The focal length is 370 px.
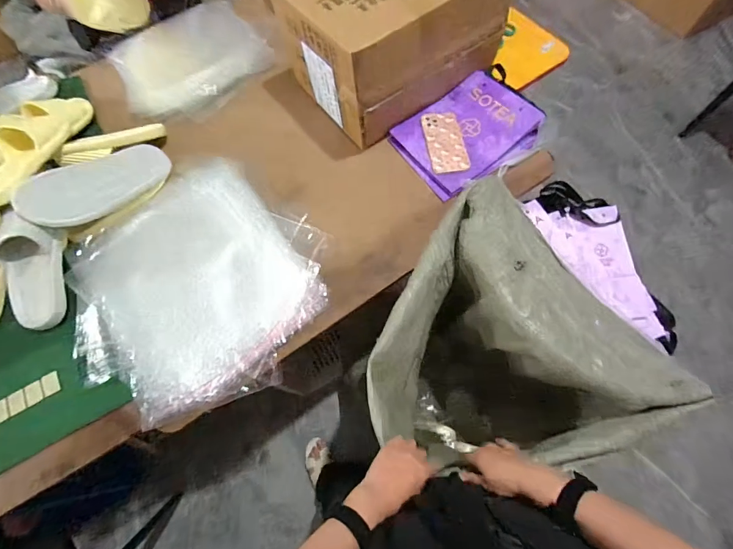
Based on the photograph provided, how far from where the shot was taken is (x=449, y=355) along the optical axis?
1.07m

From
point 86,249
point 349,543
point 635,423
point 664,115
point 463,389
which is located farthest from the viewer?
point 664,115

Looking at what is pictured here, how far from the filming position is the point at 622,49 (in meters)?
1.70

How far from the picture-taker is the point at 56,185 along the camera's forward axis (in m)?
0.68

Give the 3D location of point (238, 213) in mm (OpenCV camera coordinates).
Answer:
(-258, -123, 751)

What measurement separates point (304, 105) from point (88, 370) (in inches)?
27.09

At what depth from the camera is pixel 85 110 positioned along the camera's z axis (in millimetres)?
845

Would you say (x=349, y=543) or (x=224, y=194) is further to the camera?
(x=224, y=194)

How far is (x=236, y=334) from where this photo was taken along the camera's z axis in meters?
0.66

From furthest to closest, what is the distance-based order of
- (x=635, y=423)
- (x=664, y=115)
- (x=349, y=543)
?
(x=664, y=115) > (x=635, y=423) > (x=349, y=543)

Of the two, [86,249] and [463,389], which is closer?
[86,249]

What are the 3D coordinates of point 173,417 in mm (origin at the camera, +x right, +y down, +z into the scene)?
(-320, 238, 619)

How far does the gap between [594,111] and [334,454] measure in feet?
5.88

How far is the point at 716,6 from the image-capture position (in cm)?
148.5

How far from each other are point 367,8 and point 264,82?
0.33m

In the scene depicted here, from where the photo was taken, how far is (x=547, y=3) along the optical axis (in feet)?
6.52

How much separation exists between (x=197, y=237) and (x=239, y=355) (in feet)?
0.83

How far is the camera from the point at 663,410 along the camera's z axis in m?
0.58

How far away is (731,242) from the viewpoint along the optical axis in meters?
1.26

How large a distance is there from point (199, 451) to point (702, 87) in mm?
2364

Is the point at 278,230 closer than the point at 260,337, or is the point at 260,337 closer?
the point at 260,337

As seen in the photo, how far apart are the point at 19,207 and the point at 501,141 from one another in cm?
91.2

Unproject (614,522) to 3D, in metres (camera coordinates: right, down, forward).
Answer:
(0.268, 0.268, 0.390)
